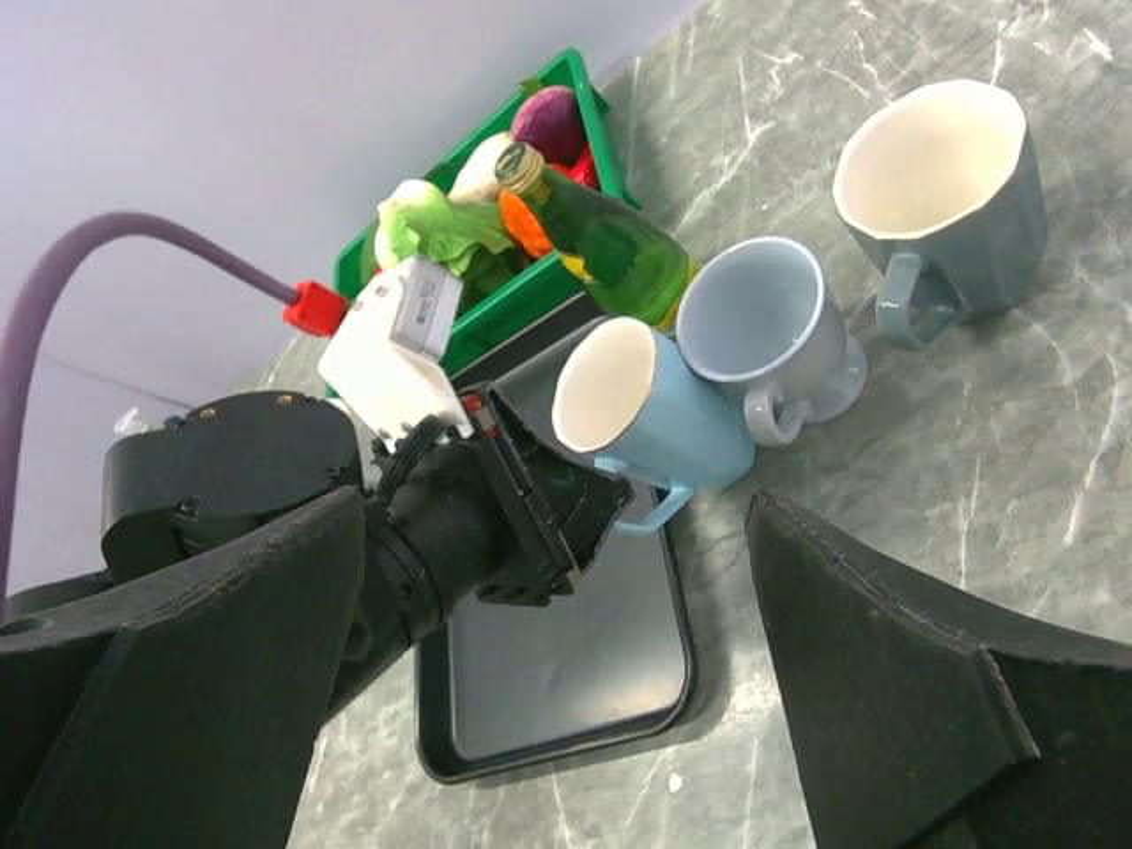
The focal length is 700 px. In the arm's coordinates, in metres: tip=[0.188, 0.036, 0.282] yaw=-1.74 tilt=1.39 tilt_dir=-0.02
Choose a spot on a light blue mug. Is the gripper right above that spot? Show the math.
Light blue mug: at (634, 411)
Spot straight below the gripper: (929, 654)
Offset right in the image ≈ -0.096 m
Offset up in the image ≈ 0.124 m
Image right, in the arm's axes = (cos(yaw), sin(yaw)) = (cos(-1.74), sin(-1.74)) = (-0.168, -0.986)
Image up, in the arm's axes = (-sin(yaw), cos(yaw)) = (0.986, -0.168)
Move = offset right * image right + offset up * image up = -0.096 * (-0.168, -0.986) + 0.124 * (0.986, -0.168) = (0.138, 0.074) m
New position = tip + move = (0.188, 0.036) + (0.138, 0.074) = (0.326, 0.110) m
Length of the move = sqrt(0.138^2 + 0.074^2) = 0.157 m
Lined up (within 0.02 m)? 0.157 >= 0.02, so no
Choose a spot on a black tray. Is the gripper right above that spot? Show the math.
Black tray: at (520, 685)
Spot straight below the gripper: (929, 654)
Offset right in the image ≈ -0.274 m
Offset up in the image ≈ 0.002 m
Image right, in the arm's axes = (cos(yaw), sin(yaw)) = (cos(-1.74), sin(-1.74)) = (-0.168, -0.986)
Image up, in the arm's axes = (-sin(yaw), cos(yaw)) = (0.986, -0.168)
Move = offset right * image right + offset up * image up = -0.274 * (-0.168, -0.986) + 0.002 * (0.986, -0.168) = (0.048, 0.270) m
New position = tip + move = (0.188, 0.036) + (0.048, 0.270) = (0.236, 0.306) m
Length of the move = sqrt(0.048^2 + 0.270^2) = 0.274 m
Lined up (within 0.02 m)? 0.274 >= 0.02, so no
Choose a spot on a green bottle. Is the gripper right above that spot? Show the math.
Green bottle: at (634, 269)
Spot straight below the gripper: (929, 654)
Offset right in the image ≈ -0.108 m
Offset up in the image ≈ 0.240 m
Image right, in the arm's axes = (cos(yaw), sin(yaw)) = (cos(-1.74), sin(-1.74)) = (-0.168, -0.986)
Image up, in the arm's axes = (-sin(yaw), cos(yaw)) = (0.986, -0.168)
Move = offset right * image right + offset up * image up = -0.108 * (-0.168, -0.986) + 0.240 * (0.986, -0.168) = (0.255, 0.066) m
New position = tip + move = (0.188, 0.036) + (0.255, 0.066) = (0.443, 0.102) m
Length of the move = sqrt(0.255^2 + 0.066^2) = 0.263 m
Lined up (within 0.02 m)? 0.263 >= 0.02, so no
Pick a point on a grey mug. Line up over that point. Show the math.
Grey mug: at (938, 184)
Spot straight below the gripper: (929, 654)
Offset right in the image ≈ 0.069 m
Offset up in the image ≈ 0.215 m
Image right, in the arm's axes = (cos(yaw), sin(yaw)) = (cos(-1.74), sin(-1.74)) = (-0.168, -0.986)
Image up, in the arm's axes = (-sin(yaw), cos(yaw)) = (0.986, -0.168)
Move = offset right * image right + offset up * image up = 0.069 * (-0.168, -0.986) + 0.215 * (0.986, -0.168) = (0.200, -0.104) m
New position = tip + move = (0.188, 0.036) + (0.200, -0.104) = (0.388, -0.068) m
Length of the move = sqrt(0.200^2 + (-0.104)^2) = 0.225 m
Lined up before moving (within 0.02 m)? 0.225 >= 0.02, so no
